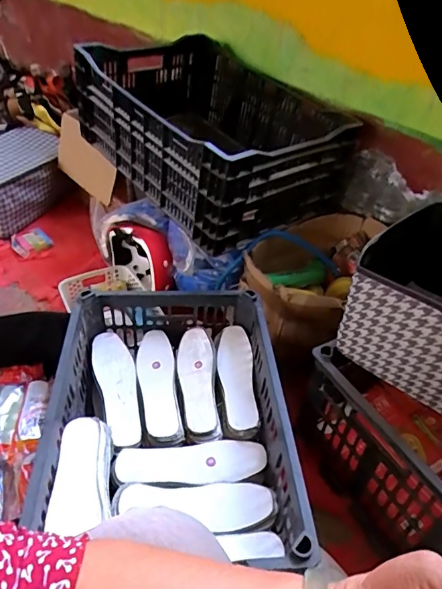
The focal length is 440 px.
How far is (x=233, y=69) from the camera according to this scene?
1.19m

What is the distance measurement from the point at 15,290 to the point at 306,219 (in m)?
0.82

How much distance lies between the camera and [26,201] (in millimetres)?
1452

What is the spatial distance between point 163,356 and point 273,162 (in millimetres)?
439

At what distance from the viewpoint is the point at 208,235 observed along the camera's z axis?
903 mm

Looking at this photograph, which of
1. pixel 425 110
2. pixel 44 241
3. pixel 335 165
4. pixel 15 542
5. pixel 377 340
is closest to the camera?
pixel 15 542

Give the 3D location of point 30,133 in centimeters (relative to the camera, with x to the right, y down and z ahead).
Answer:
(-67.8, -57.3, 157.5)

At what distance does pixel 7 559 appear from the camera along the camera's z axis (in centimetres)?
24.5

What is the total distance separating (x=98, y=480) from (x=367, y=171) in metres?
0.89

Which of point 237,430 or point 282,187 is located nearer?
point 237,430

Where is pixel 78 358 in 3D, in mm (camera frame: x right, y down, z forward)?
(-251, 113, 782)

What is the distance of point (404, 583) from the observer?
225 millimetres

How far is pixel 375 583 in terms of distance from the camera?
0.24 m

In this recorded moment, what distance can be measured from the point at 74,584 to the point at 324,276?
932 mm

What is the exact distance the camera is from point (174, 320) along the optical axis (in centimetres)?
87.9

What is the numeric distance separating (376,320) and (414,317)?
6.1 cm

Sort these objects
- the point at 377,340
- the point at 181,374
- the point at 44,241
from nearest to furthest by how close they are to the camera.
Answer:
the point at 377,340, the point at 181,374, the point at 44,241

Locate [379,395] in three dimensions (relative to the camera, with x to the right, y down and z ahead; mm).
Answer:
(333, 212, 932)

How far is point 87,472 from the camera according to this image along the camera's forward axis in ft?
2.02

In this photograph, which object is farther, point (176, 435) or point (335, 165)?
point (335, 165)

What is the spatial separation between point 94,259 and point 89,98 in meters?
0.49

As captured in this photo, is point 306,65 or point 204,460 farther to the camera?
point 306,65

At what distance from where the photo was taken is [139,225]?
3.908 feet
